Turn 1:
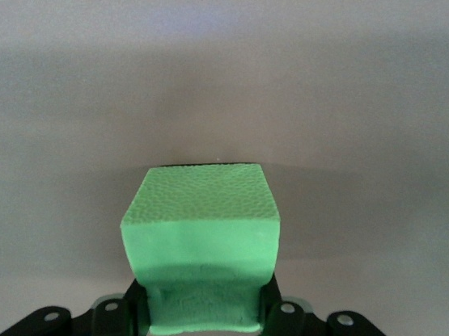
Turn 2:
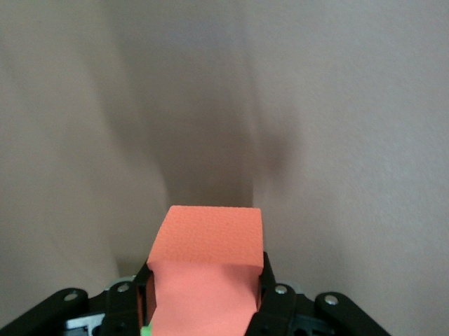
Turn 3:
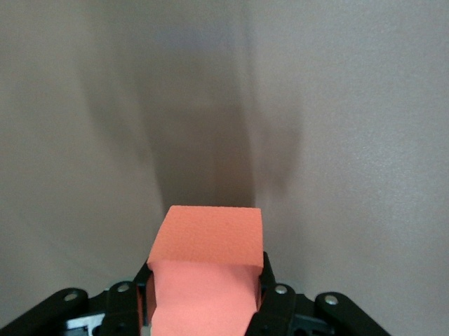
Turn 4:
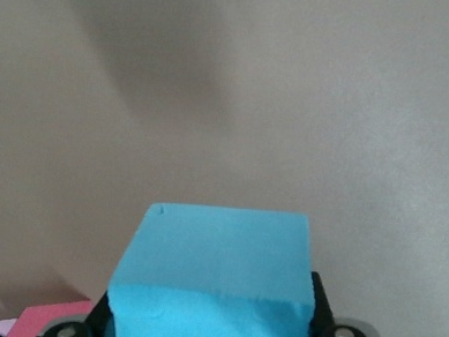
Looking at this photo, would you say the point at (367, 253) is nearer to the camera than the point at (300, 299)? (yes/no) no
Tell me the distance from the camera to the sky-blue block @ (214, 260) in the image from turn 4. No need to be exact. 6 inches
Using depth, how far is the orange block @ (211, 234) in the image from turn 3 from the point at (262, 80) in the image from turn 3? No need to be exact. 4 inches
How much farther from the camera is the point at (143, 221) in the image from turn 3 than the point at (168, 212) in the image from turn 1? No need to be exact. 4 inches
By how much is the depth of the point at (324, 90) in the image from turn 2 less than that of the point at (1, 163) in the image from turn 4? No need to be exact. 7 inches
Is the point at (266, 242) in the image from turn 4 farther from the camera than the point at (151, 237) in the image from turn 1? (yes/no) yes
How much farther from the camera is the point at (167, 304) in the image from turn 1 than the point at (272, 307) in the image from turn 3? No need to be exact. 1 inch
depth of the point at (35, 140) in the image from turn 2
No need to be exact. 10 inches
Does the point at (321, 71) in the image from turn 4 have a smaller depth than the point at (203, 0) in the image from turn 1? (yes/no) no
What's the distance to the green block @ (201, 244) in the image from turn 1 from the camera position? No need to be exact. 5 inches
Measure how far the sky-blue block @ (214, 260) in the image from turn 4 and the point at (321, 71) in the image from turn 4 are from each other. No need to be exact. 7 inches
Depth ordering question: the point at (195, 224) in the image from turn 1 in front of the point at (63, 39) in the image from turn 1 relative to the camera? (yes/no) yes
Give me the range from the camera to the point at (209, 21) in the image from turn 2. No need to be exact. 7 inches
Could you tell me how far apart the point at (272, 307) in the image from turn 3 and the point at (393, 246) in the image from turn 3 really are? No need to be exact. 5 inches
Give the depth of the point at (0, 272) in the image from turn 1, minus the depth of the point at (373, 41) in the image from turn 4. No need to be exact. -2 inches
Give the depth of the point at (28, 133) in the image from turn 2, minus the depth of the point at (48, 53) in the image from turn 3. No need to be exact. 2 inches
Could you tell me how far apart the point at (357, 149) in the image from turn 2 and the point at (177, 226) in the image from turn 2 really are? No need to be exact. 5 inches
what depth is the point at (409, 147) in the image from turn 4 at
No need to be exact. 12 inches
